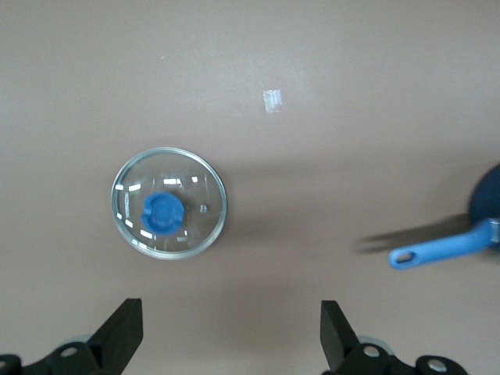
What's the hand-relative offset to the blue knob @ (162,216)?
left: 4.6 inches, then up: 0.1 inches, then forward: 10.3 inches
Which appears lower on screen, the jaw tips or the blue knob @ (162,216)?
the jaw tips
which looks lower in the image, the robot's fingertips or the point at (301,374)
the point at (301,374)
